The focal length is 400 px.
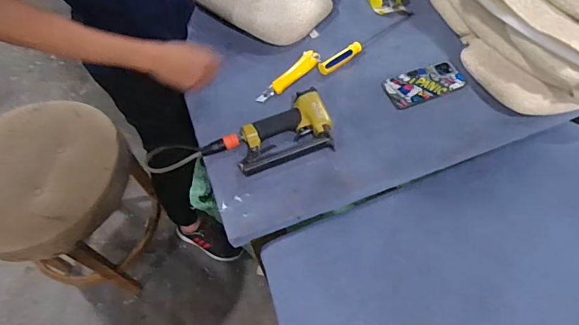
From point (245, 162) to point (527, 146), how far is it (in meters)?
0.572

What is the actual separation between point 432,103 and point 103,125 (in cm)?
86.2

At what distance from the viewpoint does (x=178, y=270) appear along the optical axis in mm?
1584

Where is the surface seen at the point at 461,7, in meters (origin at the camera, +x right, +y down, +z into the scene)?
(0.368, -0.332, 0.854)

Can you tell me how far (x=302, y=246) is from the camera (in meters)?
0.728

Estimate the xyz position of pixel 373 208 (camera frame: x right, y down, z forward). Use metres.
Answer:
(0.159, 0.087, 0.761)

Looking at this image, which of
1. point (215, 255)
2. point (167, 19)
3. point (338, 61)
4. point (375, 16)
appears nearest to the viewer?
point (167, 19)

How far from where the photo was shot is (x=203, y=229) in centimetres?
154.6

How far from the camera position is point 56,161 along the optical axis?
1075mm

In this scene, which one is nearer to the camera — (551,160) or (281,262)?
(281,262)

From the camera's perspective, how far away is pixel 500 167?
80.2cm

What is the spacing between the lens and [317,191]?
77.1cm

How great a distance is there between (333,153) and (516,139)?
0.379 meters

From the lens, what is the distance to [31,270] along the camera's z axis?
172.7 centimetres

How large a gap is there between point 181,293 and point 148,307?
145mm

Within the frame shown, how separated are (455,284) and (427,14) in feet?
2.071

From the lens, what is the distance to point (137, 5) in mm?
720

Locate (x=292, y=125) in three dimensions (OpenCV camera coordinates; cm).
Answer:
(0.6, -7.6, 81.4)

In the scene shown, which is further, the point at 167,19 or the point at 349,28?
the point at 349,28

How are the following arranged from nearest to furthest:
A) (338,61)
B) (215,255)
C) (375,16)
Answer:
(338,61) → (375,16) → (215,255)

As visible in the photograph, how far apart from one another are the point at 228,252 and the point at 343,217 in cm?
88.2

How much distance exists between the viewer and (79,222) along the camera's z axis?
1049mm

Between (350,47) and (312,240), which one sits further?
(350,47)
